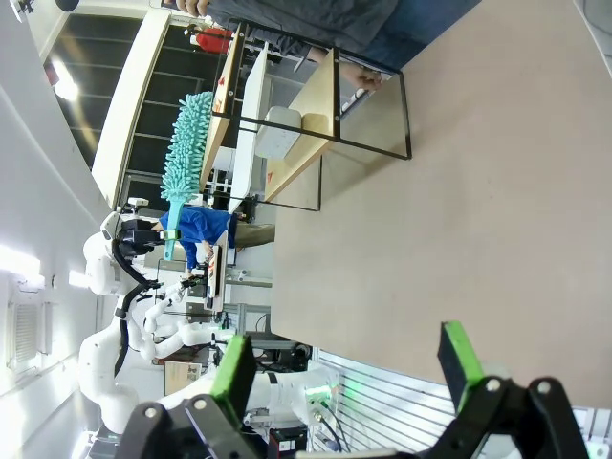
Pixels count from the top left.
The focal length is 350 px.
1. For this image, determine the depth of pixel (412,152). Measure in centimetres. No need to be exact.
57 cm
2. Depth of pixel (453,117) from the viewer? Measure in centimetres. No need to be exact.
48 cm
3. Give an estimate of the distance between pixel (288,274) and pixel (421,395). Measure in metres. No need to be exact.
0.58 m
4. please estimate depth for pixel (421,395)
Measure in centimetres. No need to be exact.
64 cm
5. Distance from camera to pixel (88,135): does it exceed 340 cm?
Yes
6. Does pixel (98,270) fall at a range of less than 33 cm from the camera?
No
